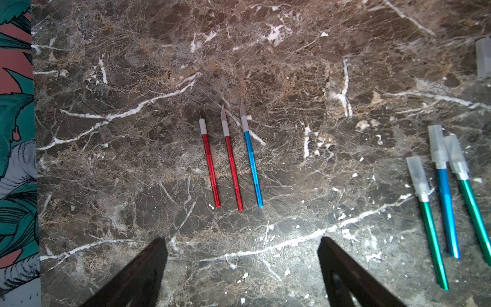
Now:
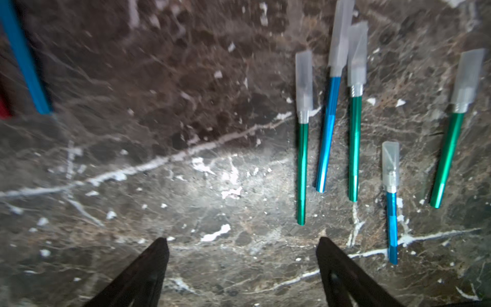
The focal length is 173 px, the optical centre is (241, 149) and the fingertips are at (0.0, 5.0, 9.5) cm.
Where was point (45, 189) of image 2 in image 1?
[250, 252]
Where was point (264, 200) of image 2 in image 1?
[402, 264]
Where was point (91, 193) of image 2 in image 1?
[276, 255]
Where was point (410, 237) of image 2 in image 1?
out of view
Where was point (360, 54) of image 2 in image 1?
[457, 153]
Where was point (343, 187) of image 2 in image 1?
[477, 253]
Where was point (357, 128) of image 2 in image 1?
[474, 202]
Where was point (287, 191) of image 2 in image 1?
[422, 256]
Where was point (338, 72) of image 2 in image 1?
[443, 166]
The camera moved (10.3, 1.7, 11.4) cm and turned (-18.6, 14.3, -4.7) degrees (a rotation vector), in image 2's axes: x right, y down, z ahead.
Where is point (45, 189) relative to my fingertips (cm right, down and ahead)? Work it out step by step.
Same point in image 1: (250, 252)
Lens distortion: small
Without the rotation = (250, 252) rotated by (18.6, -14.3, 4.7) degrees = (202, 186)
Disparity in x = 202 − 45 = 157 px
Pixels from centre = 202 − 241 = -39 px
Depth = (focal length × move right − pixels from centre × move ahead) ÷ disparity = (173 × 10.3 − (-39) × 11.4) ÷ 157 = (1781.9 − (-444.6)) ÷ 157 = 2226.5 ÷ 157 = 14.2 cm
Right of the camera ≈ -16.2 cm
Down from the camera ≈ 3.1 cm
From the fingertips = (right, down, depth) − fingertips = (-16.2, 3.1, 14.2) − (0.0, 5.0, 9.5) = (-16.2, -1.9, 4.7) cm
Between the fingers? no
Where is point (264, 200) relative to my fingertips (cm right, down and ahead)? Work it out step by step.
Same point in image 1: (402, 264)
Lens distortion: small, but non-square pixels can throw off triangulation
Depth ≈ 16.4 cm
Right of the camera ≈ 2.2 cm
Down from the camera ≈ 4.6 cm
From the fingertips = (right, down, depth) − fingertips = (2.2, 4.6, 16.4) − (0.0, 5.0, 9.5) = (2.2, -0.4, 6.9) cm
Between the fingers? no
